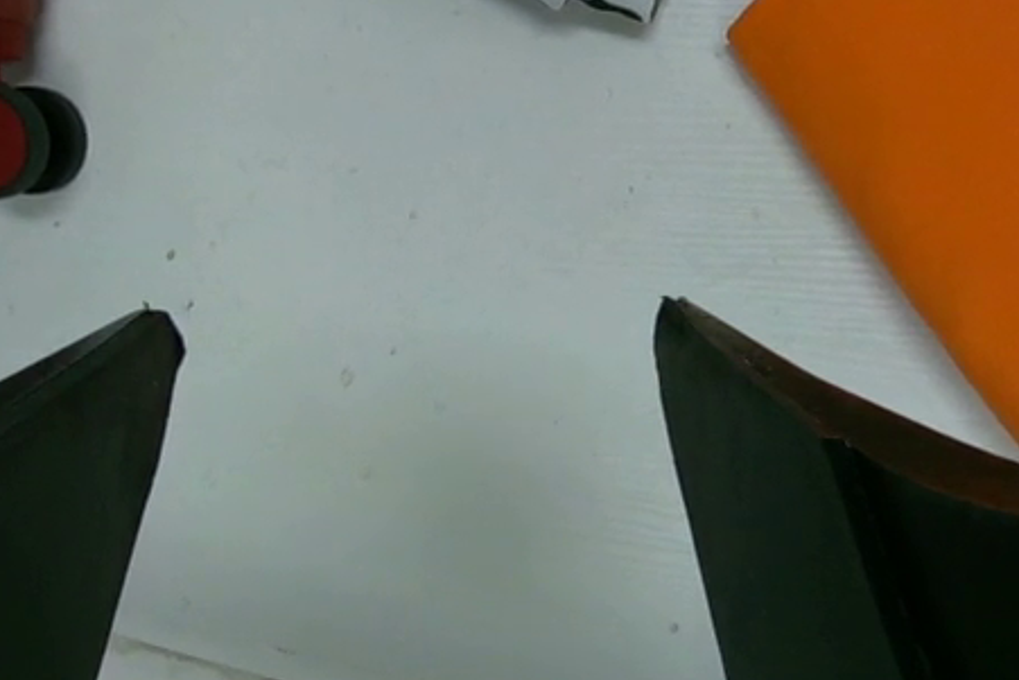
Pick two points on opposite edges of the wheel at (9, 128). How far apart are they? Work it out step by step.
Real size ≈ 5.1 cm
Edges: (9, 86), (9, 197)
Size in the image = 197 - 86 = 111 px
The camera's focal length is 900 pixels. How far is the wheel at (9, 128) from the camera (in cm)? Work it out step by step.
Distance = focal length · real size / size in the image = 900 · 5.1 / 111 = 41.4 cm
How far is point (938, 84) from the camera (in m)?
0.304
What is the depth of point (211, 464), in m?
0.443
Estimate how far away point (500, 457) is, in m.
0.396
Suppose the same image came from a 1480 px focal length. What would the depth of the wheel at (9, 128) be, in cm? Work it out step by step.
Distance = focal length · real size / size in the image = 1480 · 5.1 / 111 = 68.0 cm
